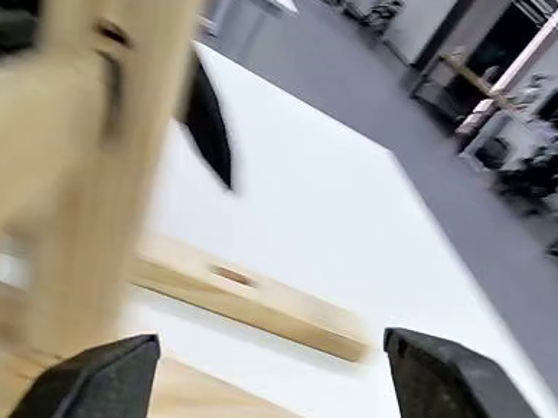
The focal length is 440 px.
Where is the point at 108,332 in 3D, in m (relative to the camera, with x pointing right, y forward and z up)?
(-0.071, 0.178, -0.051)

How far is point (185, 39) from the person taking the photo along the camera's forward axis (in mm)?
131

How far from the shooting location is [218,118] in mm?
226

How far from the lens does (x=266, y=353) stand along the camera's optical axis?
0.856 ft

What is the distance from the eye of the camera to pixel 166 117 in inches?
5.42

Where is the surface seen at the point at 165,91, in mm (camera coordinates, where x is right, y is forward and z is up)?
(-32, 134, 33)

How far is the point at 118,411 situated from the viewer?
2.95 inches

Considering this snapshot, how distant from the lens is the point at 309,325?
28.3 centimetres

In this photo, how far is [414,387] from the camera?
0.263 ft

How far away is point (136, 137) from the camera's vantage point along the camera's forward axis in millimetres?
137

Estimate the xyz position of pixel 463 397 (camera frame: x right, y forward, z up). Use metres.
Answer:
(0.028, 0.062, -0.028)

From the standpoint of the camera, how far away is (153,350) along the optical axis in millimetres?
94

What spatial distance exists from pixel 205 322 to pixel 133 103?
0.159 m
